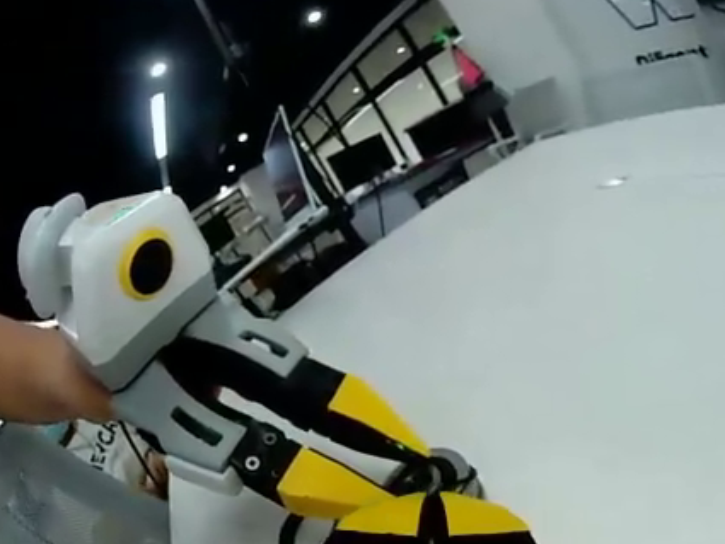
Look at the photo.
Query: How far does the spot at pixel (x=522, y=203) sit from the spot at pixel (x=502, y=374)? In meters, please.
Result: approximately 0.334 m
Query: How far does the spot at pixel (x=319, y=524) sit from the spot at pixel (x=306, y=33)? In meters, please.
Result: approximately 3.760 m
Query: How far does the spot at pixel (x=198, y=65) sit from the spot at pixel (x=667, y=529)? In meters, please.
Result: approximately 3.411 m
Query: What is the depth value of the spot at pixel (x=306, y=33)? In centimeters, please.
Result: approximately 293.5 cm
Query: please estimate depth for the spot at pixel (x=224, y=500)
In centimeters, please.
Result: approximately 21.9 cm
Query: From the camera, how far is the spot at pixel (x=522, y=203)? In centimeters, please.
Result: approximately 44.9 cm
